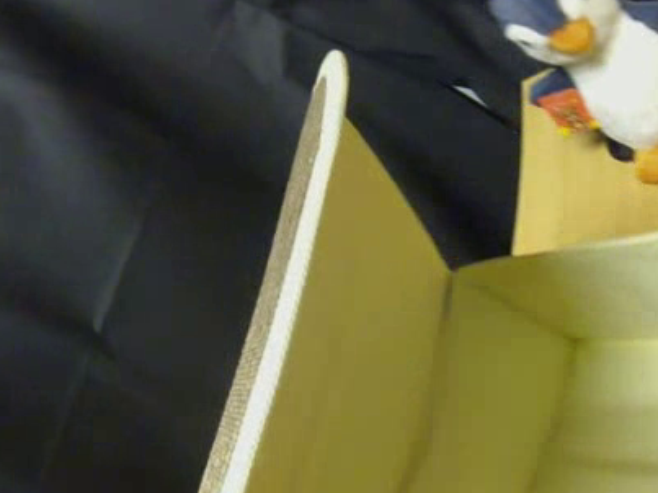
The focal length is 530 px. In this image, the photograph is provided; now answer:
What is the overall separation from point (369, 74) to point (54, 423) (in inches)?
30.19

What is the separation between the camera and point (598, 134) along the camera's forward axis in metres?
0.503

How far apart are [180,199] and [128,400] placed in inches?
13.09

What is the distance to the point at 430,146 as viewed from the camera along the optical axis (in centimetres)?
90.7

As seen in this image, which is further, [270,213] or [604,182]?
[270,213]

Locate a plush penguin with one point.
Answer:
(621,69)

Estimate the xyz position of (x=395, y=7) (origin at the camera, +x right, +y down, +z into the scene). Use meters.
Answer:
(0.132, -0.441, 0.792)

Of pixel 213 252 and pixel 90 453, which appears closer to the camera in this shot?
pixel 90 453

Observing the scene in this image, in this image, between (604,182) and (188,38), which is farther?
(188,38)

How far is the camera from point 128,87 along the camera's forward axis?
30.19 inches

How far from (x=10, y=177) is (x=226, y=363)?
0.434 meters

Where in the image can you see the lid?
(270, 338)

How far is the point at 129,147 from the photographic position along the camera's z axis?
2.416 feet

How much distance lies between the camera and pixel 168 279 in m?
0.706

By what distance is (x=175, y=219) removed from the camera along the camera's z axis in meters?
0.733

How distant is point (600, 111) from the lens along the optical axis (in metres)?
0.408

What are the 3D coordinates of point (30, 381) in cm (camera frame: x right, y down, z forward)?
(-37.8, 19.8, 58.9)

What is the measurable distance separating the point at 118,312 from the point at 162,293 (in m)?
0.068

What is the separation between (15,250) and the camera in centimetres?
63.1
